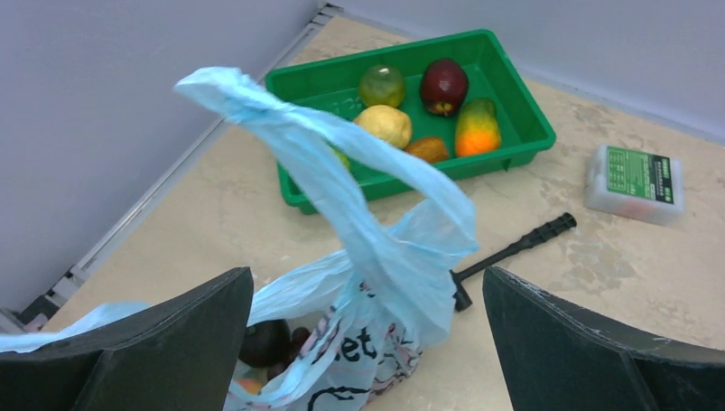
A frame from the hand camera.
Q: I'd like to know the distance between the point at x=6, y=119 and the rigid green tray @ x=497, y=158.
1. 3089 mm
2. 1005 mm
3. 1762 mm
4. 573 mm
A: 4. 573 mm
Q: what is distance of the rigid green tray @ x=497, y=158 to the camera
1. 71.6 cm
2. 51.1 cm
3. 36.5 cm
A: 2. 51.1 cm
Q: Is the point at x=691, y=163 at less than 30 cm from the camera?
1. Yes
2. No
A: 2. No
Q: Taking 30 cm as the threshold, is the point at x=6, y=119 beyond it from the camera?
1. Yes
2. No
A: 1. Yes
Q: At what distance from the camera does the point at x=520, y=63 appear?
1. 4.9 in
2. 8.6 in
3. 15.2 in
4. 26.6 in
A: 4. 26.6 in
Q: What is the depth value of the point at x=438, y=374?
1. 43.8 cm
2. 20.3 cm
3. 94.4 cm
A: 1. 43.8 cm
